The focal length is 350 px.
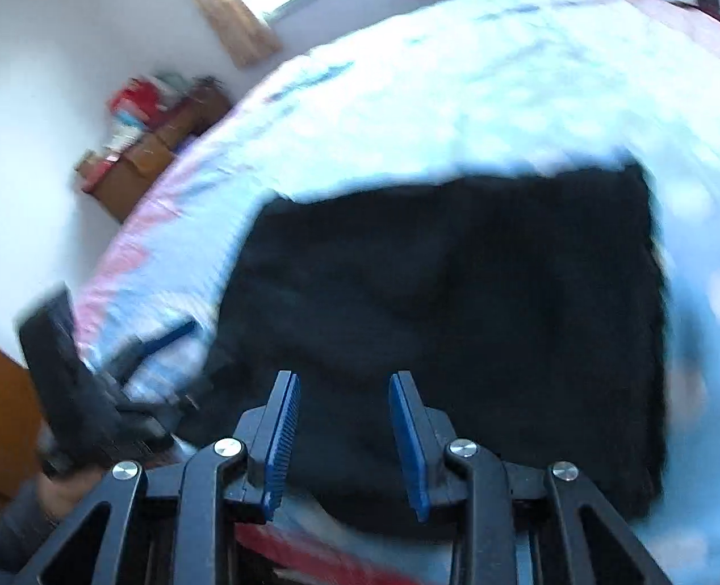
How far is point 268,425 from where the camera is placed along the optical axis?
0.083 m

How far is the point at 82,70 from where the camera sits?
1601 millimetres

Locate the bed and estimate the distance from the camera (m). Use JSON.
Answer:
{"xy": [450, 87], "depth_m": 0.381}

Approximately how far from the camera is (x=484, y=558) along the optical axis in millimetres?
43

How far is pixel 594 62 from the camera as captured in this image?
280mm

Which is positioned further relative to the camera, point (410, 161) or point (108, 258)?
point (108, 258)

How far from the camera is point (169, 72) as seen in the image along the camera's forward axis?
6.858 ft

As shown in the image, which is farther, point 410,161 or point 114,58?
point 114,58

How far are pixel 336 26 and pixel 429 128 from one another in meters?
2.112

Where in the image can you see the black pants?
(478,308)

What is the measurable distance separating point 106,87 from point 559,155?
301.4 cm

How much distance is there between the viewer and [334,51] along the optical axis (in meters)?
0.997

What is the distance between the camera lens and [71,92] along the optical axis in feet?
5.164

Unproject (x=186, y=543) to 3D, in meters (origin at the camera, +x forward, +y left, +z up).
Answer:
(0.043, 0.029, -0.043)

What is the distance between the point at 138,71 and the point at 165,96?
0.479 meters

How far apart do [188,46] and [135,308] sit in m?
2.587

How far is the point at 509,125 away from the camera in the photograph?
0.273m

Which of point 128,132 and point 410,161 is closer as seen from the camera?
point 410,161

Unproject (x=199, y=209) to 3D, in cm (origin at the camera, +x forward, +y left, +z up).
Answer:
(52.6, 26.6, 13.7)
